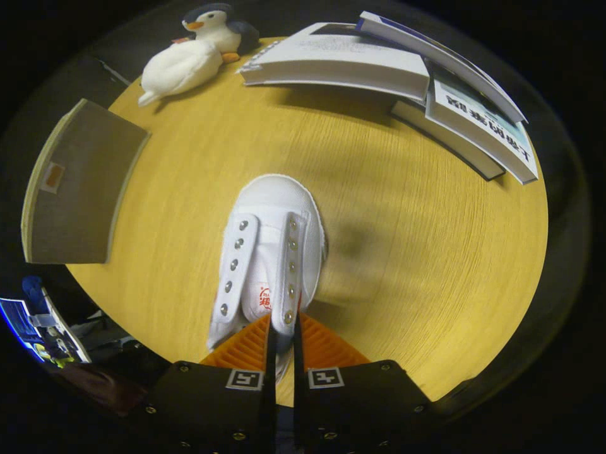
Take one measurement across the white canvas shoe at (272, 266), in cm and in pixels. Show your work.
True size ≈ 7.9 cm
Edges: (220, 258), (319, 274)
Size in pixels = √((319 − 220)² + (274 − 258)²) = 100 px
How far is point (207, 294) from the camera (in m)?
0.213
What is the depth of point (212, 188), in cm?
22.6
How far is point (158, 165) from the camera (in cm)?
25.2
